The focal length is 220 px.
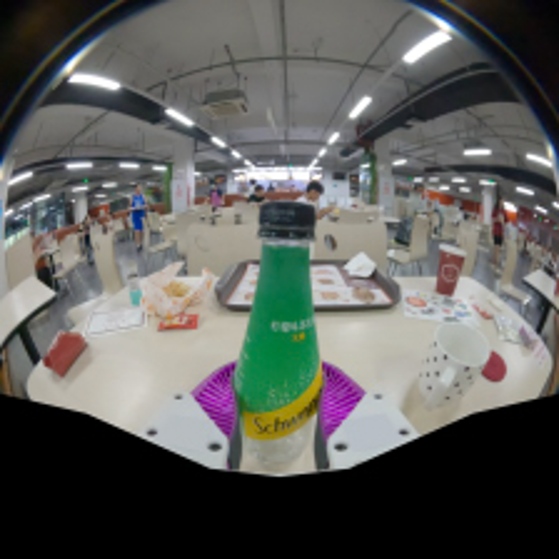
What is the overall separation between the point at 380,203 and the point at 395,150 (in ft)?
7.17

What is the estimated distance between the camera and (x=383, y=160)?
213.23 inches

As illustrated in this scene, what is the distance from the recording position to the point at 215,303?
46.4cm

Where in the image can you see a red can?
[495,365]

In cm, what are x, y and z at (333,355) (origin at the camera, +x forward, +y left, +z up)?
(30.4, -7.8, -11.5)

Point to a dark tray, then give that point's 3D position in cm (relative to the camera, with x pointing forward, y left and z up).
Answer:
[338,285], at (52.1, -14.0, -1.8)

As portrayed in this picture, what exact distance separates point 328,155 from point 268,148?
2.05 meters

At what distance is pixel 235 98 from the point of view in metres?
2.84

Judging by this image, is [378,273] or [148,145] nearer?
[378,273]

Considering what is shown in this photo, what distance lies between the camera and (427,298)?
1.488 feet

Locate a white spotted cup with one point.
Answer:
[437,375]

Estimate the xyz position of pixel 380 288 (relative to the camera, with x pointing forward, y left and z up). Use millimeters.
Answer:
(507, -250, -25)

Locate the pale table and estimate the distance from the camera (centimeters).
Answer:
(150, 375), 25.0 centimeters

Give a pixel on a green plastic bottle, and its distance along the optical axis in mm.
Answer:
[283,325], 89 mm

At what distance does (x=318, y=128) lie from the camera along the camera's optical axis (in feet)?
17.44

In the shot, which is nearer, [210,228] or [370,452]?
[370,452]

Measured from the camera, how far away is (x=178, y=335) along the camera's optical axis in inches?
13.72

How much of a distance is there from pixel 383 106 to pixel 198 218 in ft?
16.40

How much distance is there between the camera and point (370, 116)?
4.14 meters

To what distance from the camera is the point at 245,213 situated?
372.1 centimetres

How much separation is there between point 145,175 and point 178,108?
3.83 meters

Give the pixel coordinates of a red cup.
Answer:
[450, 268]

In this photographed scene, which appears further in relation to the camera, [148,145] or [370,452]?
[148,145]
